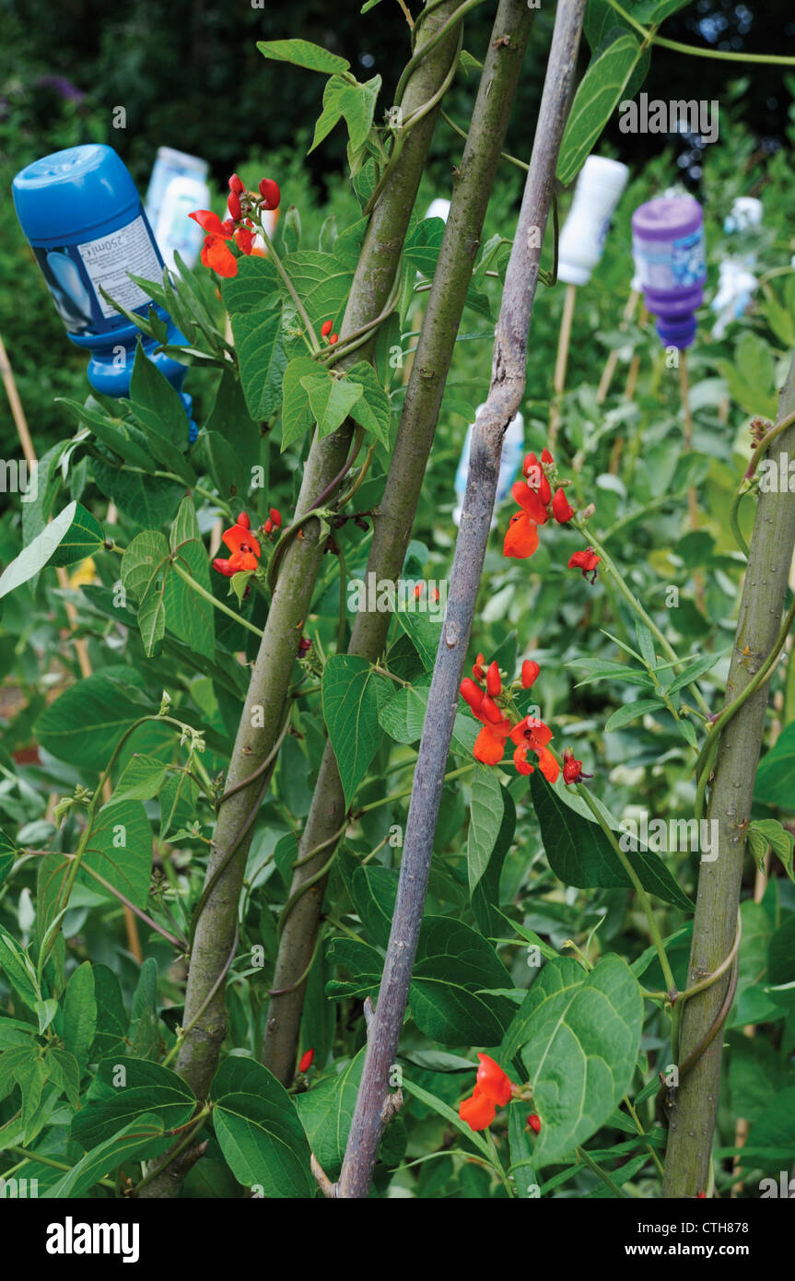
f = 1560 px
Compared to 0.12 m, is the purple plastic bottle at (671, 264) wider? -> No
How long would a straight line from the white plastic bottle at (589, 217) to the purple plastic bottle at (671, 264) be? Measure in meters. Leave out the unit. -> 0.17
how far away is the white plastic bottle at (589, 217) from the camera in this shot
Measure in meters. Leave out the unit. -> 2.17
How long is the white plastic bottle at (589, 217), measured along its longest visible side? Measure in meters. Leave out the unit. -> 0.18
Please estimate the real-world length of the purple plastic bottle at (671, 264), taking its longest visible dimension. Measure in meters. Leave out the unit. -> 0.20
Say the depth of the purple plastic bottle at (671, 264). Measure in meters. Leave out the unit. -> 2.06
